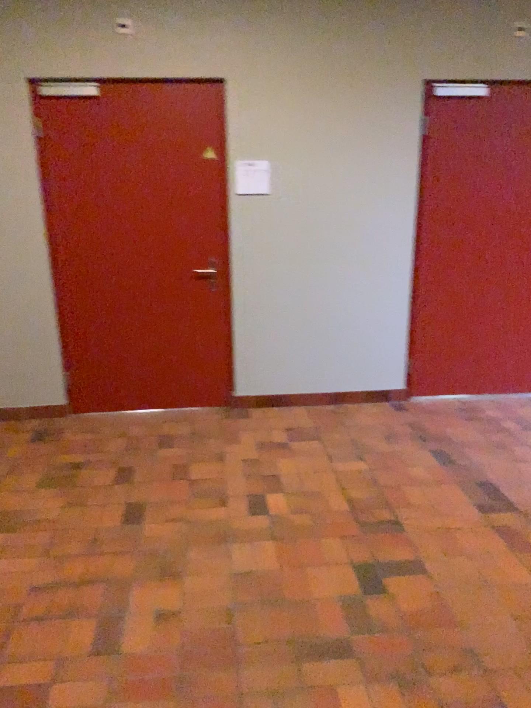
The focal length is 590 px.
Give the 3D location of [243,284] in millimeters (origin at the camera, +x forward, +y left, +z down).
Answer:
(4031, 143, -420)

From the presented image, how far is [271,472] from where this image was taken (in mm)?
3303

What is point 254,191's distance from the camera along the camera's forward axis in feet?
12.6

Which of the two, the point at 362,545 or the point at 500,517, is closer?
the point at 362,545

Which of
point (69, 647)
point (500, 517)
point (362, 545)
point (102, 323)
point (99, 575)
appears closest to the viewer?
point (69, 647)

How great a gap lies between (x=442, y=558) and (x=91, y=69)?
3321 mm

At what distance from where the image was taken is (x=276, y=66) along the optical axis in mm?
3656

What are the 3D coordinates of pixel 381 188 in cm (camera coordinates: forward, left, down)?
(394, -78, -106)

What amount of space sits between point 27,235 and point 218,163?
4.33ft

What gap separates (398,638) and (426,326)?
2565 millimetres

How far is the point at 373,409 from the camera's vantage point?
417 cm

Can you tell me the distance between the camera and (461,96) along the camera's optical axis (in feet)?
12.6

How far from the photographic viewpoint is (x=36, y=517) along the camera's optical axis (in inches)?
113

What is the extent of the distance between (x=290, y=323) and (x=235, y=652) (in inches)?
96.3

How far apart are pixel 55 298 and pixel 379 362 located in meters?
2.29

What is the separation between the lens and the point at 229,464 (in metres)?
3.41

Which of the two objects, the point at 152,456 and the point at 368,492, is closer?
the point at 368,492

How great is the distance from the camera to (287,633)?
83.7 inches

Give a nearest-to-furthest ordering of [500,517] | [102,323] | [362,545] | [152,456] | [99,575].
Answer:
[99,575] < [362,545] < [500,517] < [152,456] < [102,323]

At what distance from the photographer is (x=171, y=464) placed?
3.40 meters

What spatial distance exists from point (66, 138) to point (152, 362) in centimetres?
155

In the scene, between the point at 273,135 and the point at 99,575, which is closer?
the point at 99,575

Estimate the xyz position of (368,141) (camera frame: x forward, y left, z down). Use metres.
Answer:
(3.84, -0.67, -1.34)
